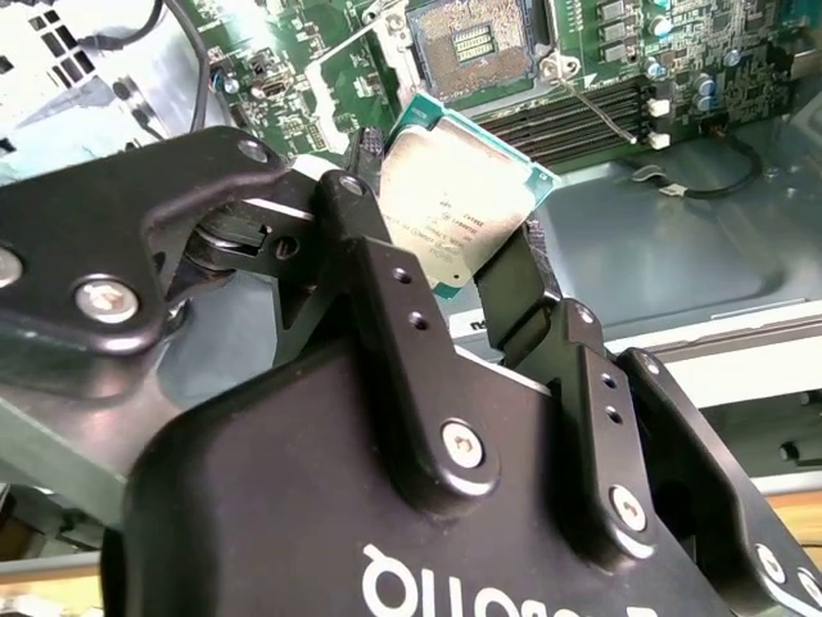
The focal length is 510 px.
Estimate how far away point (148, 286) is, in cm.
6.6
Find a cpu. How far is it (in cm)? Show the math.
Location: (450, 207)
Edges: (386, 141), (504, 241)
Size in the image = √((504 − 386)² + (241 − 141)²) = 155 px
Real size ≈ 4.6 cm
Depth = focal length × real size ÷ size in the image = 510 × 4.6 ÷ 155 = 15.1 cm
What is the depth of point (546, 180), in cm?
14.5
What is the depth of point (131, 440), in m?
0.062
